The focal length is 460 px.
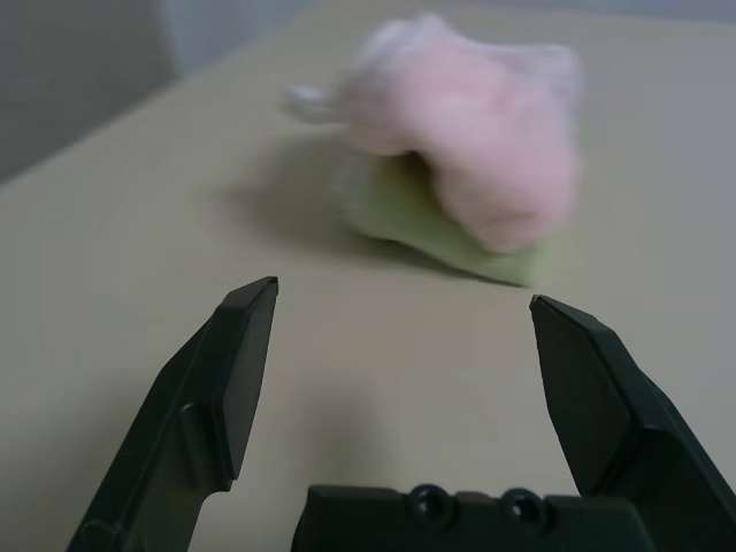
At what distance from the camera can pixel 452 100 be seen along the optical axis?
18.7 cm

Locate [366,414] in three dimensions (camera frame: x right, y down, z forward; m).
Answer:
(-0.001, 0.057, 0.191)

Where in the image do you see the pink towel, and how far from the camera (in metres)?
(482, 132), 0.192 metres

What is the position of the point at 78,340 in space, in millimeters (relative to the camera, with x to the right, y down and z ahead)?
(-145, 31, 225)

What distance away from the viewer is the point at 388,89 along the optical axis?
0.18 m

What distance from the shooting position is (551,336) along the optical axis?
0.12 meters

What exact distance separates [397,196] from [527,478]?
0.14m

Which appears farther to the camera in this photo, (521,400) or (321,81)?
(321,81)

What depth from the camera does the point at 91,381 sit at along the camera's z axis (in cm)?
20.8

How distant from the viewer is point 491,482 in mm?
167

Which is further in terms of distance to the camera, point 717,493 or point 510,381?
point 510,381

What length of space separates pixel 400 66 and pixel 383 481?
0.16 m

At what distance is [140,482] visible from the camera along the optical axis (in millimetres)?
65

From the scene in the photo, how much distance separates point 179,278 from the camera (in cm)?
25.3

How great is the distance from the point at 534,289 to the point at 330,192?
14.6 cm

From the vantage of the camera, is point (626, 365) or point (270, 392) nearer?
point (626, 365)

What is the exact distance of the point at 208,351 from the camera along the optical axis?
0.295 feet

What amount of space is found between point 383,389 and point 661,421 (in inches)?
5.10
